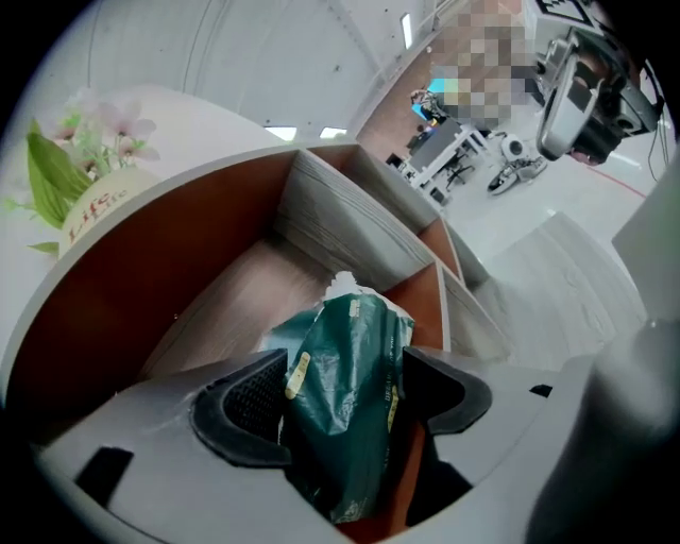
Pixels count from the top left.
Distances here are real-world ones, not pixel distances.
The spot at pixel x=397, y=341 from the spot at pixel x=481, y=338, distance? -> 28.1 centimeters
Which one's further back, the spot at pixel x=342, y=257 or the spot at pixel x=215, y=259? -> the spot at pixel x=342, y=257
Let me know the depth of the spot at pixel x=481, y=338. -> 23.9 centimeters
